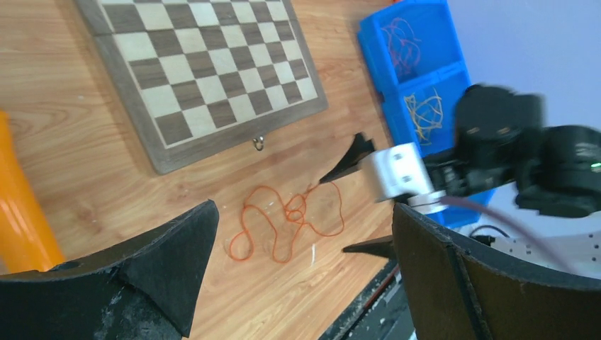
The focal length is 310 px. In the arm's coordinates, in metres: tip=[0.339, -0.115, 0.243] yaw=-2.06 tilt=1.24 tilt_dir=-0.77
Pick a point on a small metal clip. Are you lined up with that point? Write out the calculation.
Small metal clip: pixel (259, 141)
Where the gripper would land if it went straight down: (164, 229)
Error right in the image ≈ 0.110 m
Error up in the image ≈ 0.125 m
Image right, in the arm's axes = (cos(yaw), sin(yaw)) = (cos(-2.06), sin(-2.06)) = (-0.470, -0.883)
Image up, in the arm's axes = (-sin(yaw), cos(yaw)) = (0.883, -0.470)
Move = error right × image right + error up × image up = 0.110 × (-0.470, -0.883) + 0.125 × (0.883, -0.470) = (0.059, -0.156) m
Goal = tip + move = (0.339, -0.115) + (0.059, -0.156) = (0.398, -0.271) m
Length of the move = √(0.059² + (-0.156)²) = 0.167 m
Lined up (within 0.02 m)? 0.167 ≥ 0.02, so no
